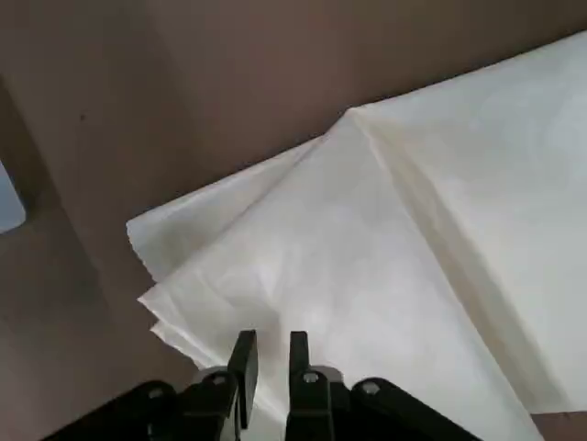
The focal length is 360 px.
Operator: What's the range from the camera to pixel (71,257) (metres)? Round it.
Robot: 0.33 metres
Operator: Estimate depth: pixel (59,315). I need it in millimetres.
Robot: 351 millimetres
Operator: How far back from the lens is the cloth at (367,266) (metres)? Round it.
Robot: 0.25 metres
